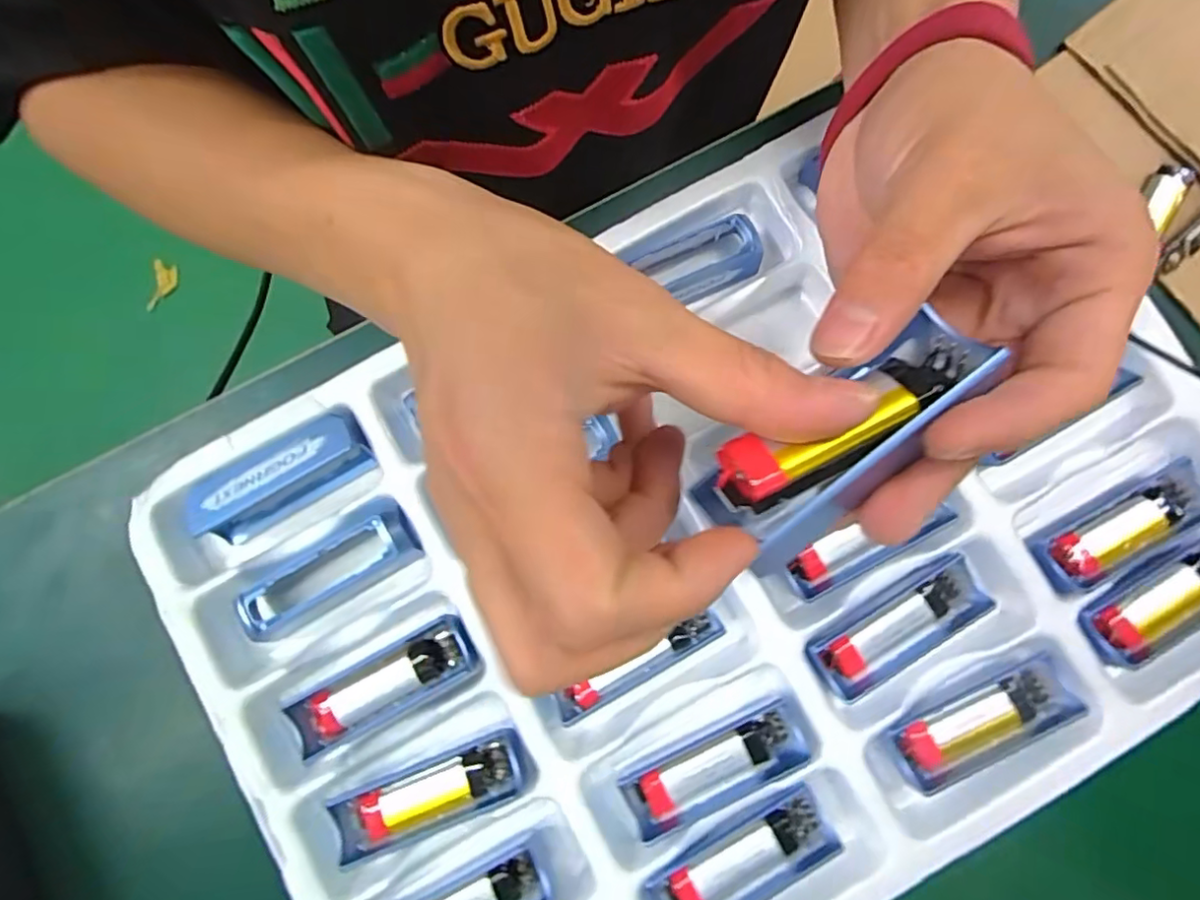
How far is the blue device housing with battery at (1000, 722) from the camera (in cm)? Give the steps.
Edge pixels: (896, 763), (1064, 671)
Real span ≈ 8.2 cm
Span in pixels = √((1064 − 896)² + (763 − 671)²) = 192 px
Focal length ≈ 580 px
Distance = focal length × real span ÷ span in pixels = 580 × 8.2 ÷ 192 = 24.8 cm
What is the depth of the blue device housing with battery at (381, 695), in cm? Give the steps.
Edge pixels: (300, 737), (469, 639)
Real span ≈ 8.6 cm
Span in pixels = √((469 − 300)² + (737 − 639)²) = 195 px
Distance = focal length × real span ÷ span in pixels = 580 × 8.6 ÷ 195 = 25.6 cm
